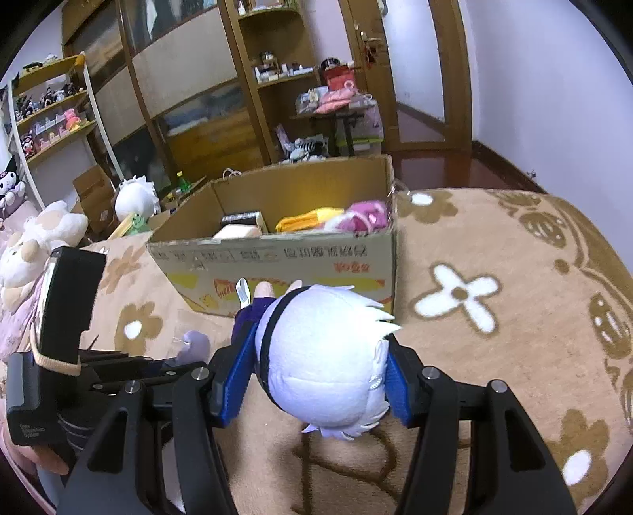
Q: distance from camera to the wooden wall cabinet at <222, 99>? I need it in m. Roughly is fine. Tell me briefly.
A: The wooden wall cabinet at <222, 99> sits about 1.09 m away.
Q: Could you figure out which of the wooden door at <412, 71> and the open cardboard box at <293, 254> is farther away? Tell me briefly.
A: Farther: the wooden door
Q: Tell me the distance between the surface at <208, 243> and the wooden wall cabinet at <222, 99>. I need it in m. Roughly is fine. Tell me briefly.
A: roughly 1.37 m
Q: What depth would a depth sensor at the camera report for the beige carpet at <514, 301>? I need it in m. Roughly is fine. Tell me briefly.
A: The beige carpet at <514, 301> sits about 0.18 m away.
Q: depth of the surface at <218, 114> relative to the surface at <208, 243>, how much more
I need it in m. Roughly is fine. Tell me briefly.
A: Depth difference is 0.97 m.
Q: Give an estimate of the distance between the beige carpet at <514, 301> and the open cardboard box at <293, 254>. I need it in m. Roughly is fine. Tell me briefly.
A: I'd say 0.22 m.
